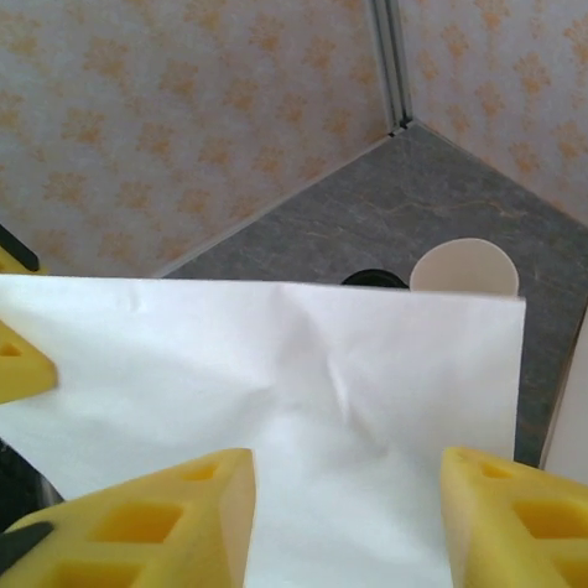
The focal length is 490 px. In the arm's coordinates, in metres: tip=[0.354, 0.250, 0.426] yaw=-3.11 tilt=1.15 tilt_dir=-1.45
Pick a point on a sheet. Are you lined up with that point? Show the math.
Sheet: pixel (280, 378)
Spot straight below the gripper: below the image
Error right in the image ≈ -0.022 m
Error up in the image ≈ 0.032 m
Image right, in the arm's axes = (cos(yaw), sin(yaw)) = (cos(-3.11), sin(-3.11)) = (-1.000, -0.032)
Image up, in the arm's axes = (-sin(yaw), cos(yaw)) = (0.032, -1.000)
Move = error right × image right + error up × image up = -0.022 × (-1.000, -0.032) + 0.032 × (0.032, -1.000) = (0.023, -0.031) m
Target = tip + move = (0.354, 0.250) + (0.023, -0.031) = (0.377, 0.219) m
Length of the move = √(0.023² + (-0.031)²) = 0.039 m
Lined up (within 0.02 m)? 0.039 ≥ 0.02, so no
